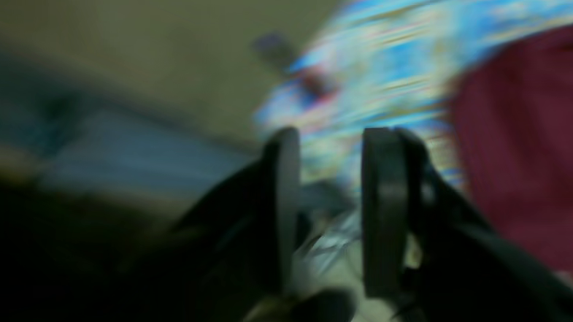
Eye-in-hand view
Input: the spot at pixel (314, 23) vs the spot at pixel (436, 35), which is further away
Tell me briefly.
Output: That would be the spot at pixel (314, 23).
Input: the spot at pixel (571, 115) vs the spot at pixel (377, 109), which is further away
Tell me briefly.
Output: That would be the spot at pixel (377, 109).
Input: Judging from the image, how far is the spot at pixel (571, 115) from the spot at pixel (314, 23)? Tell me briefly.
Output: It comes to 0.203 m.
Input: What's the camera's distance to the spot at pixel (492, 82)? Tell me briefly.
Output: Roughly 0.251 m.
